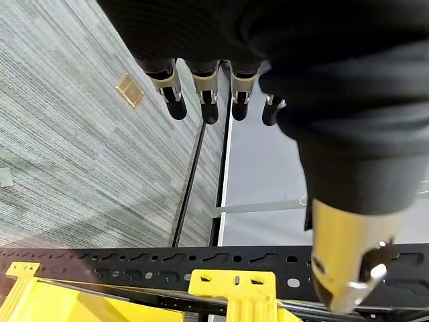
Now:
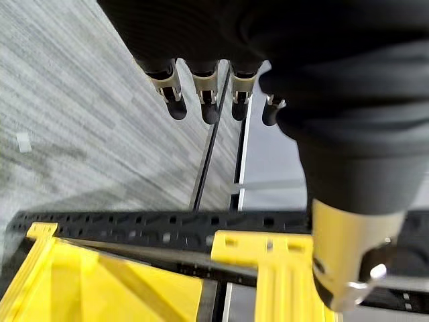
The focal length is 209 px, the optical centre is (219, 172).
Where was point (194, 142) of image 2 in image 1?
[176, 168]
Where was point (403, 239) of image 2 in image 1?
hidden
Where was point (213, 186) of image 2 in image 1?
[195, 210]
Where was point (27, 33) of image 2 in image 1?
[14, 71]
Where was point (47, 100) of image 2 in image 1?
[30, 134]
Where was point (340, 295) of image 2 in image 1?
on the gripper
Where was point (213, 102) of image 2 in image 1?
on the gripper
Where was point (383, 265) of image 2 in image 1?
on the gripper
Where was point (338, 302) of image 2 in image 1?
on the gripper
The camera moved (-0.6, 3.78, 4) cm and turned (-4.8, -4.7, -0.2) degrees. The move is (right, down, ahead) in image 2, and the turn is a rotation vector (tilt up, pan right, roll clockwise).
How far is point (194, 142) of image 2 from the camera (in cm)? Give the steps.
In image 1: (176, 168)
Lens distortion: small
Corrected for the turn = (176, 168) rotated by (4.8, 4.7, 0.2) degrees = (193, 150)
Shift in y = 150 − 142 = 8 px, too small to triangulate
Depth by eye ≈ 99.6 cm
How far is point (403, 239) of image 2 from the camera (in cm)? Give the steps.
In image 1: hidden, so can't triangulate
Depth by eye ≈ 14.1 cm
